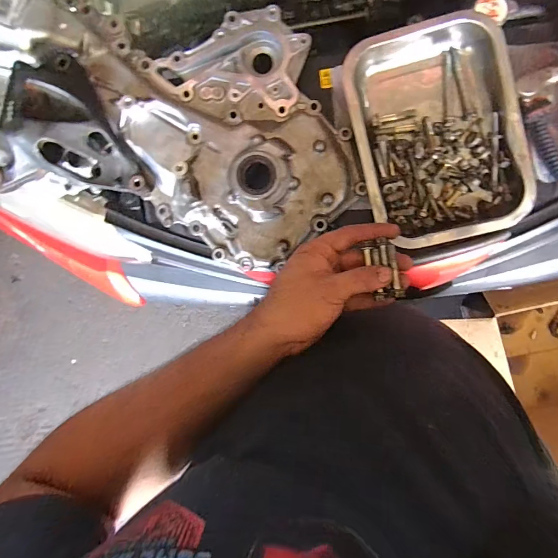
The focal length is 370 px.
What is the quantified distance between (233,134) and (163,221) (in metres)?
0.149

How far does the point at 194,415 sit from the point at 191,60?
1.398 ft

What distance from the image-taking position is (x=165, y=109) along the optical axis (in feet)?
1.480

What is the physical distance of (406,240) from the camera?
17.33 inches

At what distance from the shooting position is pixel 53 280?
5.532ft

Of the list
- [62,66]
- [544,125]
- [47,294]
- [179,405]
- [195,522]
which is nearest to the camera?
[195,522]

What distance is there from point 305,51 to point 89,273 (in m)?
0.506

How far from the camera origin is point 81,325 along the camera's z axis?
1.718 metres

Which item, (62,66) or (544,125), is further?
(62,66)

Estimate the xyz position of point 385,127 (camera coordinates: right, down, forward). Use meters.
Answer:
(0.137, -0.195, 0.435)

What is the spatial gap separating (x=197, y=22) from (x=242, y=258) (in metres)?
0.488

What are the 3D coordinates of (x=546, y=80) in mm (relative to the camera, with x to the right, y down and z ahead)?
(316, -236, 383)

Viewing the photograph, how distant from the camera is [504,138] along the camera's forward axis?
0.405 metres

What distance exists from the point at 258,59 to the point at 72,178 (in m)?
0.291

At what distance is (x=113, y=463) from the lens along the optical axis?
0.318m

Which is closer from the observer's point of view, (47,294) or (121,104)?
(121,104)

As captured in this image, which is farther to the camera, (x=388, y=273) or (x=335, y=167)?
(x=335, y=167)

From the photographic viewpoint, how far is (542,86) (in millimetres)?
384

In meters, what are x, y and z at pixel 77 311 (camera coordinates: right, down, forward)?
(-0.864, 0.118, 1.693)

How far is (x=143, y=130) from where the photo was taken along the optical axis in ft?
1.544

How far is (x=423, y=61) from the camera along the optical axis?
425 mm

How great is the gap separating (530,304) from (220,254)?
2.861 feet

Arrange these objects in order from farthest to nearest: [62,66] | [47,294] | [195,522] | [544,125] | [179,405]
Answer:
[47,294] > [62,66] > [544,125] > [179,405] > [195,522]
